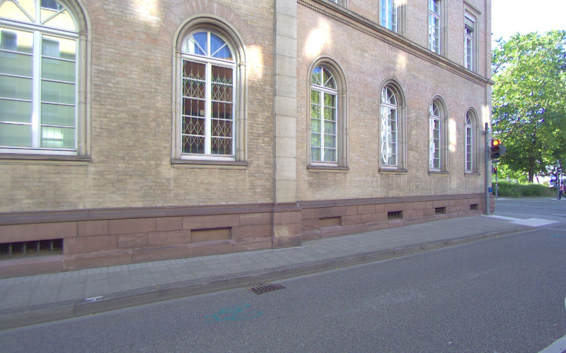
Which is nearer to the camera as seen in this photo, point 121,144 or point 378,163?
point 121,144

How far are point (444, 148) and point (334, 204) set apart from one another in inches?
265

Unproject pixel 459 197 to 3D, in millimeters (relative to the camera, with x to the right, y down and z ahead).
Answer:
(7318, 828, 13194)

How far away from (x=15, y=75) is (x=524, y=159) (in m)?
46.9

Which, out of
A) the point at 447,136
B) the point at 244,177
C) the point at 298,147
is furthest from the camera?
the point at 447,136

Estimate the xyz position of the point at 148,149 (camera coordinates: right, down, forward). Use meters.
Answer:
(-2.47, -0.47, 5.69)

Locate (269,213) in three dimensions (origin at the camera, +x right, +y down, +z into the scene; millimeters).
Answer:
(-289, 764, 6798)

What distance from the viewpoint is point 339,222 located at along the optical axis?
8568mm

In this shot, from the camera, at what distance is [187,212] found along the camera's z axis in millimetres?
5968

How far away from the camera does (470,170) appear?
13.9m

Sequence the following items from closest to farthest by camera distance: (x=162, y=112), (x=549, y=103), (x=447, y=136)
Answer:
1. (x=162, y=112)
2. (x=447, y=136)
3. (x=549, y=103)

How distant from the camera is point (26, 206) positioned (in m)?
4.82

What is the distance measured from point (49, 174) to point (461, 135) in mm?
14204

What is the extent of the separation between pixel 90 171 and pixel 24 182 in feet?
2.96

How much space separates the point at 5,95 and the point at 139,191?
2.45 meters

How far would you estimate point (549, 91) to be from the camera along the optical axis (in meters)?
27.7

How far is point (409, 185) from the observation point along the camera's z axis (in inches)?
431

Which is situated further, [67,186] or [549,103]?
[549,103]

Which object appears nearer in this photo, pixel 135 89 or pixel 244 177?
pixel 135 89

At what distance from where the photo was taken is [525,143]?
36.1 metres

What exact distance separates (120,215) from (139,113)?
5.84ft

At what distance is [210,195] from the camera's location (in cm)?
628

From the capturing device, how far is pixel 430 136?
1225cm
